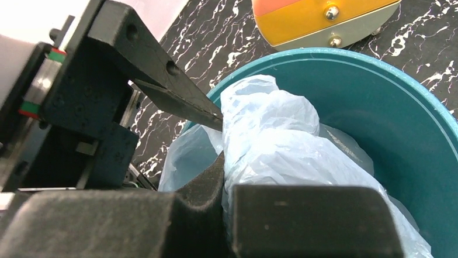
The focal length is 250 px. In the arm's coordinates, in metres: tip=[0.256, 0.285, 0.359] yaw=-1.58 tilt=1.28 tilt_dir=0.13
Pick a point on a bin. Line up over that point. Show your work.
Bin: pixel (370, 101)
Where the gripper would land: (323, 194)
Error right in the image ~ 0.085 m
Error up in the image ~ 0.064 m
Image right, in the arm's axes = (cos(yaw), sin(yaw)) = (cos(-1.58), sin(-1.58)) = (-0.009, -1.000)
Image up, in the arm's axes = (-sin(yaw), cos(yaw)) = (1.000, -0.009)
Move = error right * image right + error up * image up = 0.085 * (-0.009, -1.000) + 0.064 * (1.000, -0.009) = (0.063, -0.086) m
Goal = tip + move = (0.256, 0.285) + (0.063, -0.086) = (0.319, 0.199) m
Length of the move = sqrt(0.063**2 + (-0.086)**2) = 0.107 m
Lined up before moving (within 0.02 m)? 0.107 >= 0.02, so no
